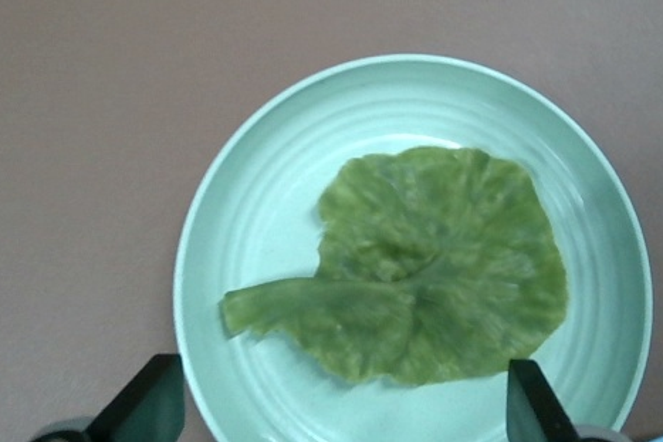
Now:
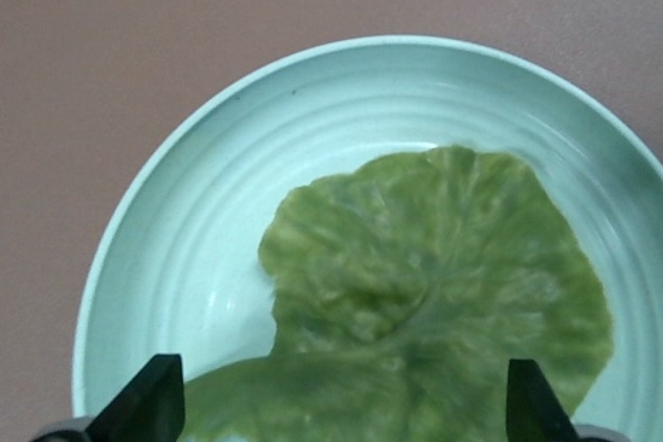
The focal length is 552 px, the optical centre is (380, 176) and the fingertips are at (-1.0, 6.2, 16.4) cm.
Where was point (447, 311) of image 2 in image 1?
[450, 270]
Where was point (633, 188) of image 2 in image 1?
[603, 206]
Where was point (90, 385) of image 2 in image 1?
[185, 276]
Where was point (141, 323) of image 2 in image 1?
[220, 239]
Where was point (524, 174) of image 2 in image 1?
[524, 179]
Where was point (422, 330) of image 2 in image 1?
[430, 280]
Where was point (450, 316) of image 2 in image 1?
[451, 274]
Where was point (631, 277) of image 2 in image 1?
[587, 270]
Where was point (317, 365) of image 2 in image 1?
[352, 289]
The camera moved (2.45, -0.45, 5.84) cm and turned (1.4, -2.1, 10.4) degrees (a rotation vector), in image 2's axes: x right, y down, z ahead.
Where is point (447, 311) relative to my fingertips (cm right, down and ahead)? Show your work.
Same point in image 1: (450, 270)
Lens distortion: small
With the camera's turn undone = (450, 270) rotated by (-1.4, 2.1, -10.4) degrees = (488, 268)
Shift in y = 268 - 311 = -43 px
Pixels from centre = 268 - 176 = 92 px
Depth = (focal length * move down - pixels from centre * move ahead) / shift = (552 * (-0.45) - 92 * 5.84) / (-43) = (-248.4 - 537.28) / (-43) = -785.68 / (-43) = 18.3 cm
Right of the camera = (x - centre x) * depth / focal length = (447 - 380) * 18.3 / 552 = 2.2 cm
Down from the camera = (y - centre y) * depth / focal length = (311 - 176) * 18.3 / 552 = 4.5 cm
Offset = (right, down, depth) - fingertips = (2.2, 4.5, 18.3) - (-1.0, 6.2, 16.4) = (3.2, -1.7, 1.9) cm
Between the fingers? no
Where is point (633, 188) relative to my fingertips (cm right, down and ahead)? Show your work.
Same point in image 1: (603, 206)
Lens distortion: small, but the parallax is too slight for a reliable depth
Depth: about 18.8 cm
Right of the camera = (x - centre x) * depth / focal length = (633 - 380) * 18.8 / 552 = 8.6 cm
Down from the camera = (y - centre y) * depth / focal length = (188 - 176) * 18.8 / 552 = 0.4 cm
Offset = (right, down, depth) - fingertips = (8.6, 0.4, 18.8) - (-1.0, 6.2, 16.4) = (9.6, -5.8, 2.4) cm
Between the fingers? no
